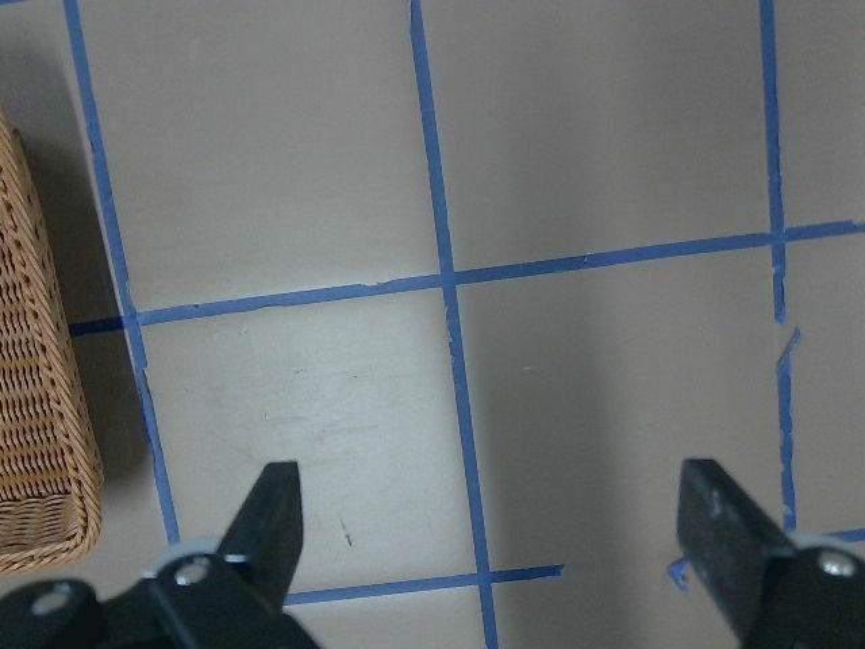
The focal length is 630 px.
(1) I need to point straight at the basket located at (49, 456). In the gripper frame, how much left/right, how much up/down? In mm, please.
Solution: left: 309, down: 122
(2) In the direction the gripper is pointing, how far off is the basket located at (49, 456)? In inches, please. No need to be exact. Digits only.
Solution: 11
